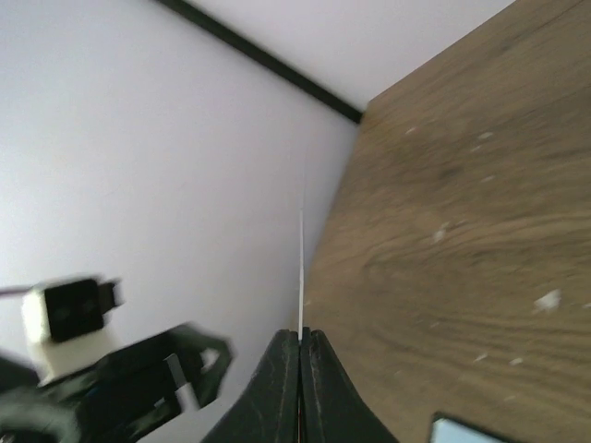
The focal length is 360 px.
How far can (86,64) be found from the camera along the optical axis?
2.256ft

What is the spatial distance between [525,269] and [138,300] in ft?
2.069

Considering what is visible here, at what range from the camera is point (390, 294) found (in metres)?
0.486

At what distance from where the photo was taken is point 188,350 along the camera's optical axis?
27.9 cm

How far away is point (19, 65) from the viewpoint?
0.642m

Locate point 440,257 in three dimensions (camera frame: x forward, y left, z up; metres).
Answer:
(0.433, -0.178, -0.044)

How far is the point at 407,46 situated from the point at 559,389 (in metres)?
0.606

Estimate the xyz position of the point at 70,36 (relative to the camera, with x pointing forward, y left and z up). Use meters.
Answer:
(0.682, 0.427, 0.354)

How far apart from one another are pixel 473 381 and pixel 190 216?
0.578 m

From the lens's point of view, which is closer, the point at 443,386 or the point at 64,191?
the point at 443,386

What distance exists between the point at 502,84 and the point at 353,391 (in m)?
0.525

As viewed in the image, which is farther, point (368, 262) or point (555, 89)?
point (368, 262)

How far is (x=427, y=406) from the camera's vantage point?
36.1 cm

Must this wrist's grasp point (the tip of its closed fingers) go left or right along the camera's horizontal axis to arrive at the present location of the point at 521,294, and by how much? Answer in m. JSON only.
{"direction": "right", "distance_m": 0.205}

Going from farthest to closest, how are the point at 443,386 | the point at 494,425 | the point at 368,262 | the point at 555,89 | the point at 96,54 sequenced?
the point at 96,54, the point at 368,262, the point at 555,89, the point at 443,386, the point at 494,425

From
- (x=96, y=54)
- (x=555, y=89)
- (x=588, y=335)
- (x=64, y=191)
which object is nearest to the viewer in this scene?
(x=588, y=335)

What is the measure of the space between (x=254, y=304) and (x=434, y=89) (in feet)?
1.775

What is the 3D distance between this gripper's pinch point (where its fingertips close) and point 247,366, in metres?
0.717

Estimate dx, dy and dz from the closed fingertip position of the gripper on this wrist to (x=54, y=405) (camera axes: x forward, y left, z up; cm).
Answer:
(9.3, 12.8, -6.3)

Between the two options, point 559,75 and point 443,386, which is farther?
point 559,75

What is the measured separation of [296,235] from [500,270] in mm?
513

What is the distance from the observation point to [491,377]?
1.036 feet

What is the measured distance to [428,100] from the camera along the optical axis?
61.7 centimetres

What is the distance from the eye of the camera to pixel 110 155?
68.8 centimetres

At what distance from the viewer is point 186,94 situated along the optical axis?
29.95 inches

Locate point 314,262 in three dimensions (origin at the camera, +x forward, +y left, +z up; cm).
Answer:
(74.1, -4.3, -8.4)

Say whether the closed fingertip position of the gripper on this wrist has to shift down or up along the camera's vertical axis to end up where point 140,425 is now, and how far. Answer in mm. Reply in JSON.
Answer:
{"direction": "down", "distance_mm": 110}
